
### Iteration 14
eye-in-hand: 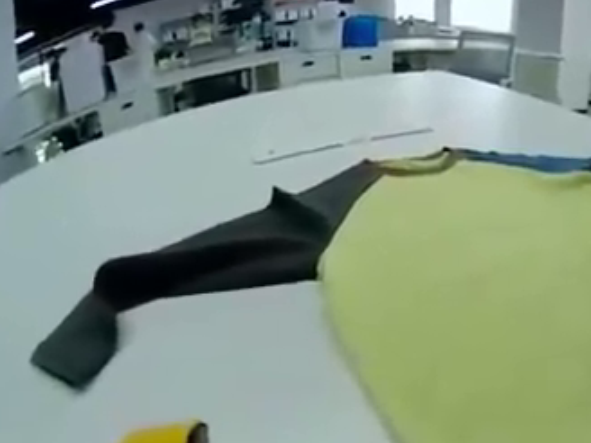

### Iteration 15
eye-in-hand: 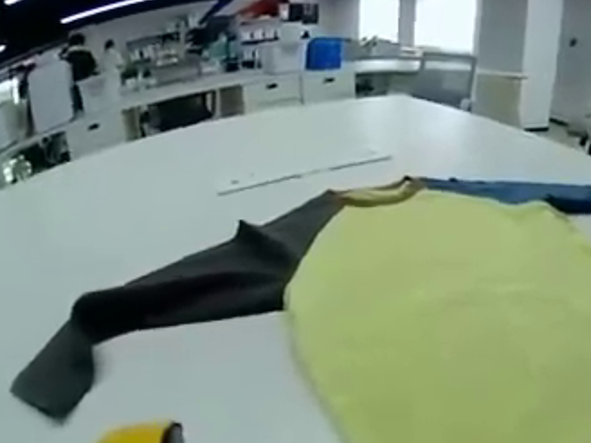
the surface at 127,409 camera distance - 0.232 meters
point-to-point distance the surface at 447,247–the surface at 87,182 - 0.745 meters
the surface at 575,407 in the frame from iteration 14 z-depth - 0.149 meters
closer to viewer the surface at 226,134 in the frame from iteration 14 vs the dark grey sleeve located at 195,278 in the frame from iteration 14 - the dark grey sleeve located at 195,278 in the frame from iteration 14
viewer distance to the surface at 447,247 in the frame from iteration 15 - 0.360 meters
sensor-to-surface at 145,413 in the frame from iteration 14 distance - 0.212 meters
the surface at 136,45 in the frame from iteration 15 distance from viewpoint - 5.727 meters
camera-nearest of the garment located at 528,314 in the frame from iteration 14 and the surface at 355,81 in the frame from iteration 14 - the garment located at 528,314 in the frame from iteration 14
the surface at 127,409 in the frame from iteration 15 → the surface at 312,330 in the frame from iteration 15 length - 0.155 meters
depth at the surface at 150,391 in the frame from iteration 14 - 0.227 meters
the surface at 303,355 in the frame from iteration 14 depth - 0.234 meters
